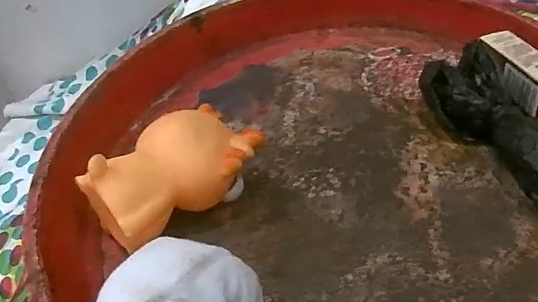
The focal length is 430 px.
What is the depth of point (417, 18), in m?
0.278
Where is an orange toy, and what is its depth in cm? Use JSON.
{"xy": [185, 164], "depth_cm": 18.2}
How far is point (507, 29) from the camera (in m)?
0.236
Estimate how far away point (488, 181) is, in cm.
19.5
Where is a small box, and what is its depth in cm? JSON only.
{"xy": [534, 80], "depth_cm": 19.9}
